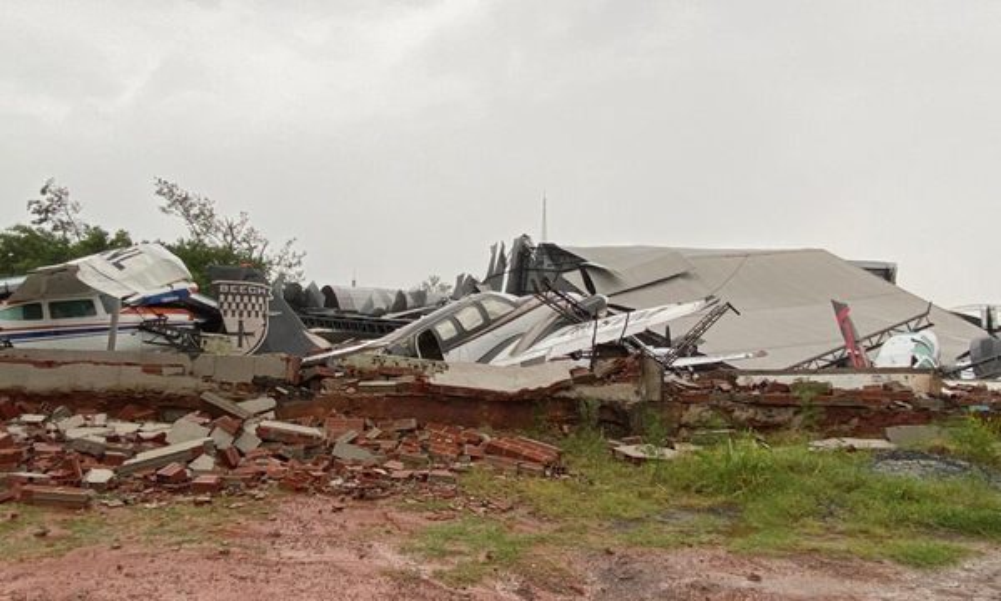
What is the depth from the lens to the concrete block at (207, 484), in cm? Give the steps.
Edge pixels: (190, 483), (221, 483)
True size across the view: about 22.9 cm
Size in the image = 221 - 190 = 31 px
Focal length: about 850 px
Distance = focal length * true size / size in the image = 850 * 22.9 / 31 = 627.9 cm
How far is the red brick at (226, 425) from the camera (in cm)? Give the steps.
Edge pixels: (216, 419), (241, 429)
True size across the view: about 24.5 cm
Size in the image = sqrt((241 - 216)^2 + (429 - 419)^2) = 27 px
Distance = focal length * true size / size in the image = 850 * 24.5 / 27 = 771.3 cm
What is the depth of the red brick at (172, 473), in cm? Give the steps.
Edge pixels: (155, 473), (188, 473)
True size across the view: about 23.7 cm
Size in the image = 188 - 155 = 33 px
Distance = focal length * true size / size in the image = 850 * 23.7 / 33 = 610.5 cm
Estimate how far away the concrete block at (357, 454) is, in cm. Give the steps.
Edge pixels: (331, 450), (377, 458)
True size across the view: about 40.2 cm
Size in the image = sqrt((377 - 331)^2 + (458 - 450)^2) = 47 px
Distance = focal length * true size / size in the image = 850 * 40.2 / 47 = 727.0 cm
